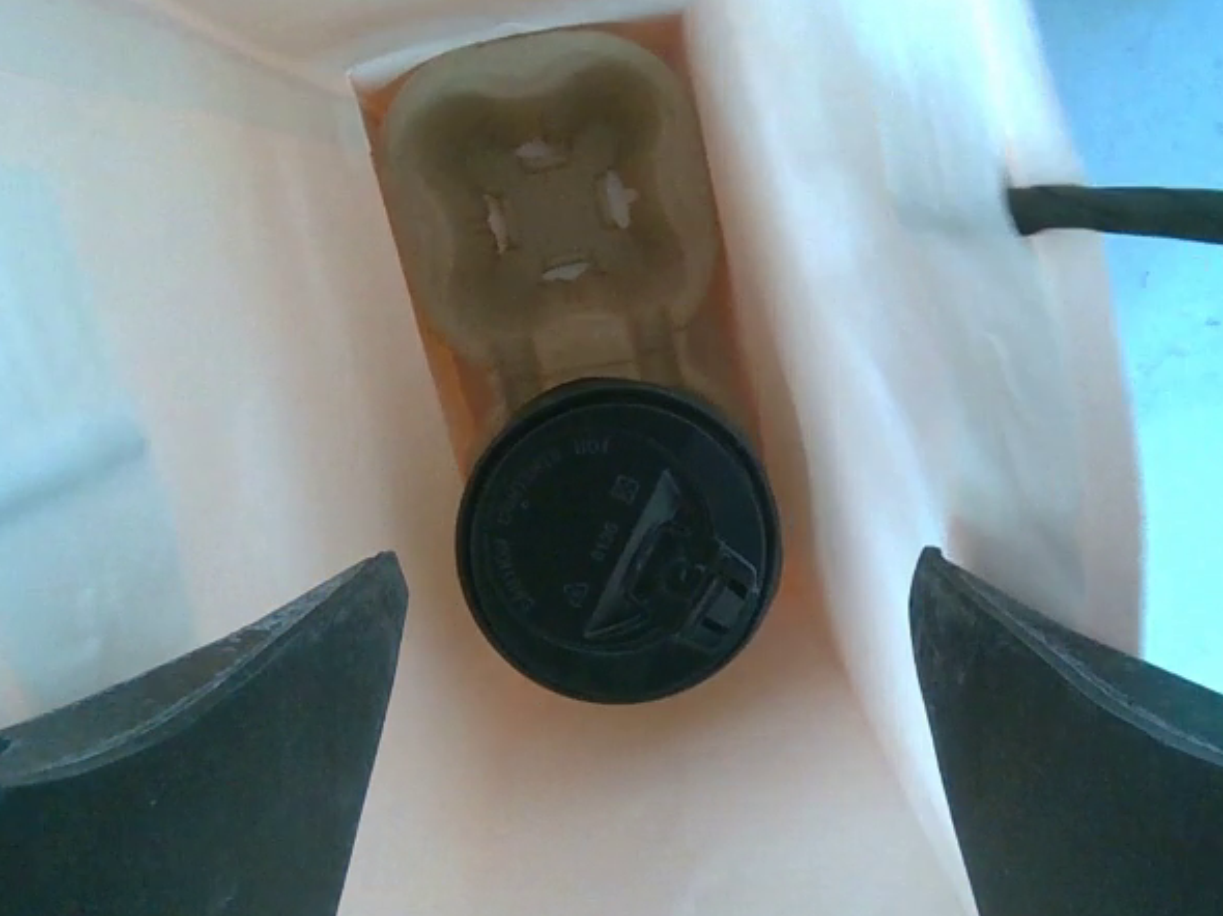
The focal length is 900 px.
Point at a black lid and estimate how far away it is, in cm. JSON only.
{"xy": [616, 523], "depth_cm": 24.1}
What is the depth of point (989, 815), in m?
0.11
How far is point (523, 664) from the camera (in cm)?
24.4
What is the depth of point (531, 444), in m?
0.24
